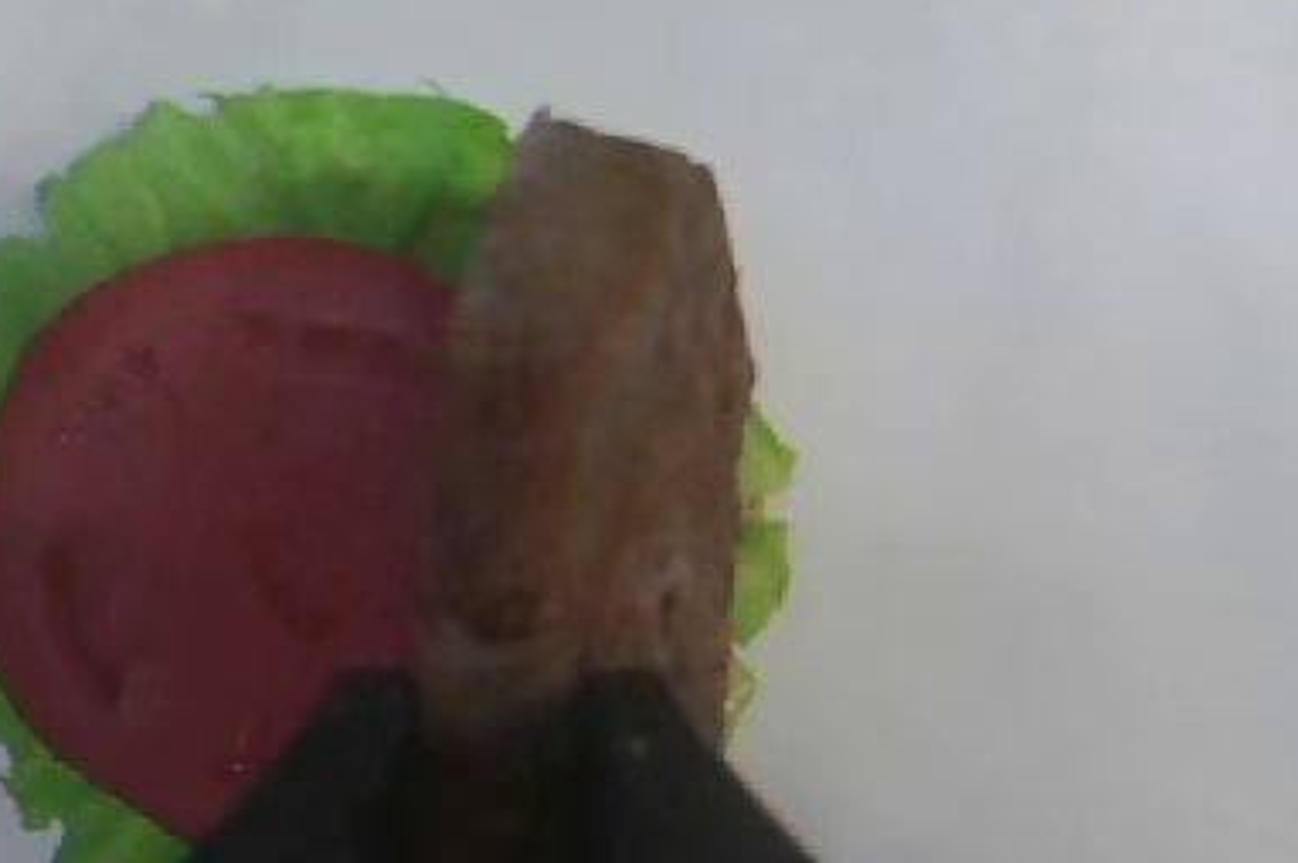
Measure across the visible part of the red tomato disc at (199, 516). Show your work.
True size ≈ 7.9 cm
Opposite edges: (167, 826), (228, 244)
Apparent size = √((228 − 167)² + (826 − 244)²) = 585 px
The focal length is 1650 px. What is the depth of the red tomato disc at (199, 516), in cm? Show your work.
Distance from the camera = focal length × true size / apparent size = 1650 × 7.9 / 585 = 22.3 cm
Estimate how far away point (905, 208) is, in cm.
21.9
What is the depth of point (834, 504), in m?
0.227
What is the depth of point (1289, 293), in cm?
21.5
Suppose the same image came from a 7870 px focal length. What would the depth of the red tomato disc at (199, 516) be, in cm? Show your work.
Distance from the camera = focal length × true size / apparent size = 7870 × 7.9 / 585 = 106.3 cm
